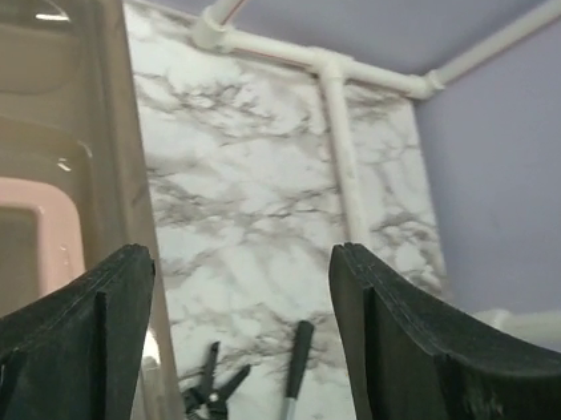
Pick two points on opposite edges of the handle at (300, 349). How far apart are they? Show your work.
Actual size ≈ 7.9 cm
Endpoints: (292, 398), (306, 321)
Apparent size = √((306 - 292)² + (398 - 321)²) = 78 px
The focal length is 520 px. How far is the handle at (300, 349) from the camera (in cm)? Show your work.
Distance = focal length × actual size / apparent size = 520 × 7.9 / 78 = 52.7 cm
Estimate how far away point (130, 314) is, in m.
0.126
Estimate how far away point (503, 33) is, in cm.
69.6
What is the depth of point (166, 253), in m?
0.501
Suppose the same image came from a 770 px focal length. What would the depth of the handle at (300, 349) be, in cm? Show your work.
Distance = focal length × actual size / apparent size = 770 × 7.9 / 78 = 78.0 cm
